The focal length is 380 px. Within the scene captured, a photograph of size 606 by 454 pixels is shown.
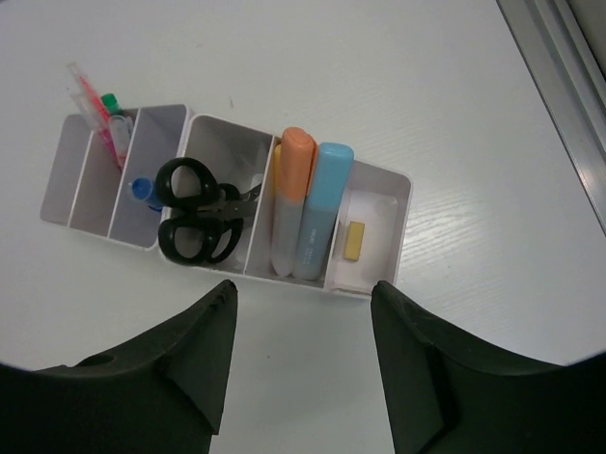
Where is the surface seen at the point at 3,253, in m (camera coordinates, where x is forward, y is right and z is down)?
(0.390, -0.307, 0.027)

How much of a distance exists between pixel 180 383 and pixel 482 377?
61 mm

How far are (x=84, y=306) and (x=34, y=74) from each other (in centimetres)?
25.5

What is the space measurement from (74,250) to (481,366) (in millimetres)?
408

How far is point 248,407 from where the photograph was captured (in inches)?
13.34

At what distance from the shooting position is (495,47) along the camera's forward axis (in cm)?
34.9

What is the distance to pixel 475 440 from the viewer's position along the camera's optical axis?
0.202ft

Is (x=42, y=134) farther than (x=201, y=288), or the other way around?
(x=42, y=134)

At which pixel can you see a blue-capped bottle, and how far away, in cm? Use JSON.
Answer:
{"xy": [143, 189], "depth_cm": 23.6}

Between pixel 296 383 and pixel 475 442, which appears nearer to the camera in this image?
pixel 475 442

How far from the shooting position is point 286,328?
343mm

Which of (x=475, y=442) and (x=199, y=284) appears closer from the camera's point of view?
(x=475, y=442)

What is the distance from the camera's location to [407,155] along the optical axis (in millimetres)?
347

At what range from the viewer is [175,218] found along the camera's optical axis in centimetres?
21.6

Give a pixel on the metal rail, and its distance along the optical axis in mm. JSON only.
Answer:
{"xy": [564, 112], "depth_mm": 342}

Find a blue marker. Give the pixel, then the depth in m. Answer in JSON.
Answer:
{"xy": [322, 213], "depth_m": 0.252}

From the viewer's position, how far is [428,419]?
78 millimetres

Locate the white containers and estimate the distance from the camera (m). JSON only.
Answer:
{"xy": [405, 202], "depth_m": 0.284}

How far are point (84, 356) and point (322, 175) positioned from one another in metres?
0.303

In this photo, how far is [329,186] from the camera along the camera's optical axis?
0.779 feet

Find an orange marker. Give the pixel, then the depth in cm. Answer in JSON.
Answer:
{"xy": [292, 194], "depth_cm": 23.4}

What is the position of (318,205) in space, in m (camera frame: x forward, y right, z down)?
(0.247, 0.010, -0.014)

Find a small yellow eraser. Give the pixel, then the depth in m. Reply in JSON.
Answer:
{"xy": [354, 240], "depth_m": 0.324}
